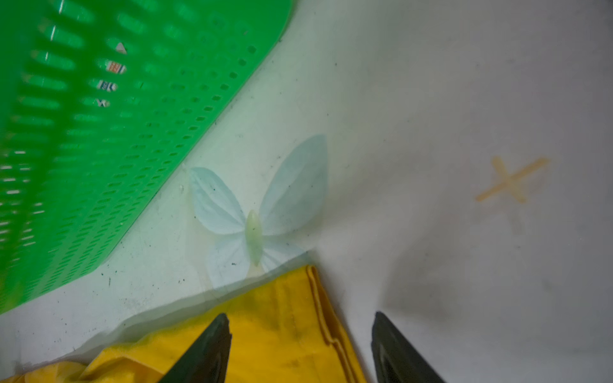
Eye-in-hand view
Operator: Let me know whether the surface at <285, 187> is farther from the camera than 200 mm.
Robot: no
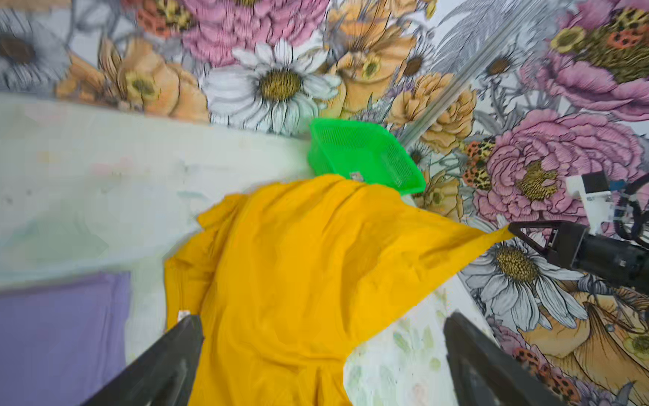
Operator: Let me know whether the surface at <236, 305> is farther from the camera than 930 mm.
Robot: no
